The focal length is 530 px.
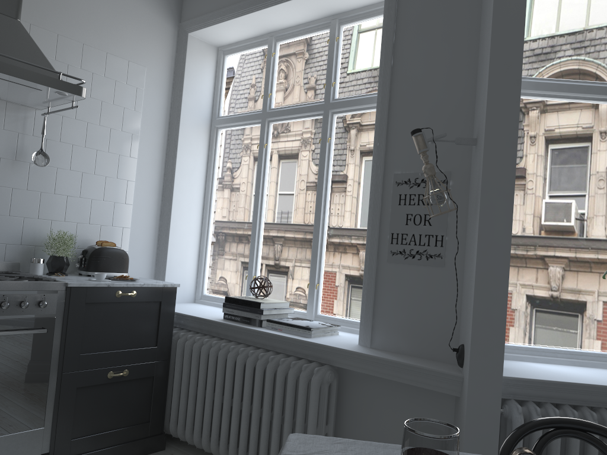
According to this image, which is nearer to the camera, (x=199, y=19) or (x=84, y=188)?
(x=84, y=188)

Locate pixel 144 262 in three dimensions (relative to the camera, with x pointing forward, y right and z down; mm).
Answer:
(3841, -1159, 258)

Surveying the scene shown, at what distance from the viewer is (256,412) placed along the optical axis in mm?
2847

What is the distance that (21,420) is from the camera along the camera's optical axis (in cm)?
262

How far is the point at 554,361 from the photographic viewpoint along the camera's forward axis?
105 inches

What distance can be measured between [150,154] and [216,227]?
0.73 m

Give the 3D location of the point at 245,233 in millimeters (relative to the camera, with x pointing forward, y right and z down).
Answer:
(3865, -425, 46)

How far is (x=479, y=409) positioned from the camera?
6.83 ft

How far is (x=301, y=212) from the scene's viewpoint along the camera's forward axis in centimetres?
354

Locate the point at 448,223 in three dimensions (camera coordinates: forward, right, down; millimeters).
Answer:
(2497, 688, -18)

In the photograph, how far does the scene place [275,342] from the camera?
2941 millimetres

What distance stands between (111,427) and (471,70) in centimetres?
272

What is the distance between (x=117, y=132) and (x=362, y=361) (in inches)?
91.0

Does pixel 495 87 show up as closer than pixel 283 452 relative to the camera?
No

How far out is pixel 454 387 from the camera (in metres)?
2.27

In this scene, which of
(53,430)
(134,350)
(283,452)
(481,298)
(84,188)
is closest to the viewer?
(283,452)

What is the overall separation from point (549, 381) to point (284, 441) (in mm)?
1308

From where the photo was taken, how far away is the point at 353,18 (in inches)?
133

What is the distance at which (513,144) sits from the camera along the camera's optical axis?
2.12 m

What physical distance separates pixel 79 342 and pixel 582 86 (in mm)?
2982

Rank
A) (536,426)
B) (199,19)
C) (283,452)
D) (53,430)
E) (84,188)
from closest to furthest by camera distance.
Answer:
(283,452) → (536,426) → (53,430) → (84,188) → (199,19)

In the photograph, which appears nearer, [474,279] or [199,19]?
[474,279]

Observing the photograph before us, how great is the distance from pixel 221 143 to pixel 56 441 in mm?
2343
